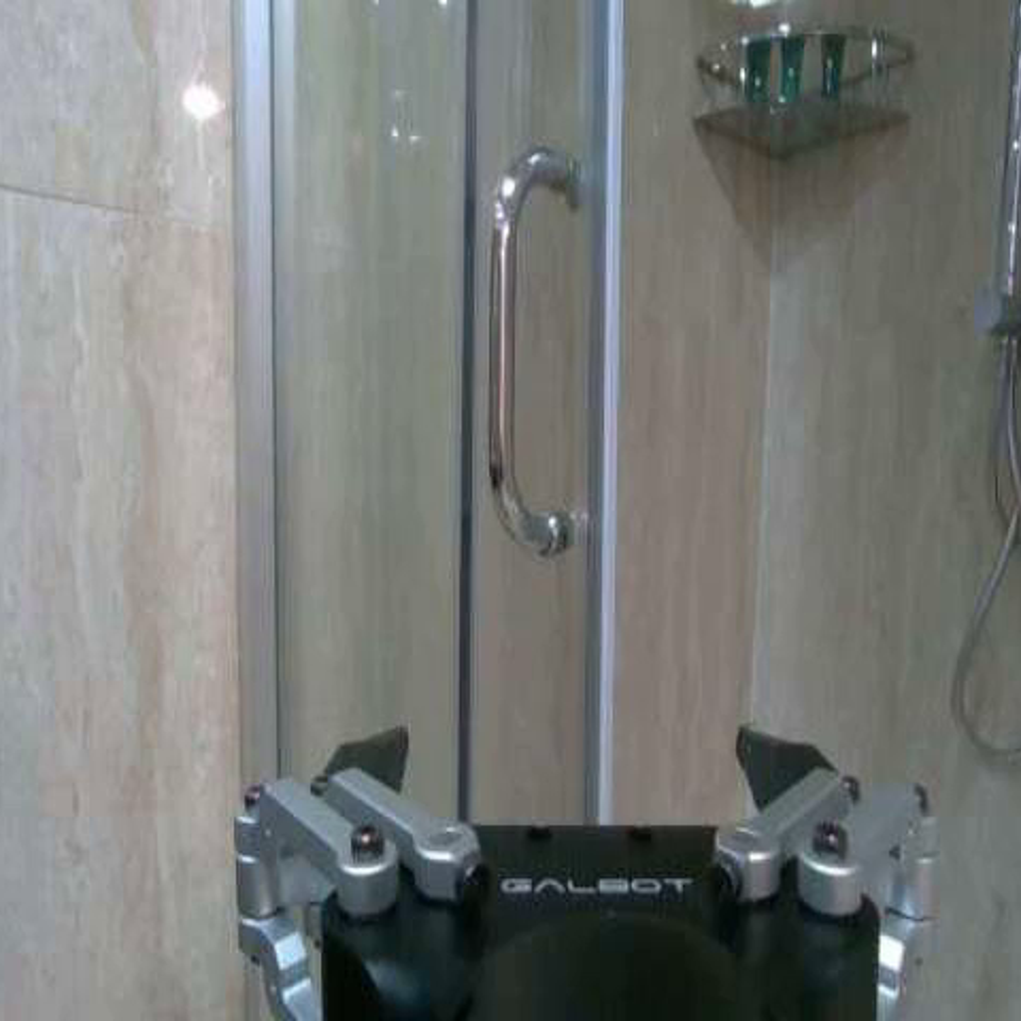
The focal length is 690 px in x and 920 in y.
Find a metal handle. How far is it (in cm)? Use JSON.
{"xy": [547, 532], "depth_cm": 37.7}
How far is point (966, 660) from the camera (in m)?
0.937
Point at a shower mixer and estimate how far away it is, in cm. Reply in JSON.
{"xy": [383, 909], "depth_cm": 12.7}
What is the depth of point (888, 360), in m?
1.023
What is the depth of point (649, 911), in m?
0.130
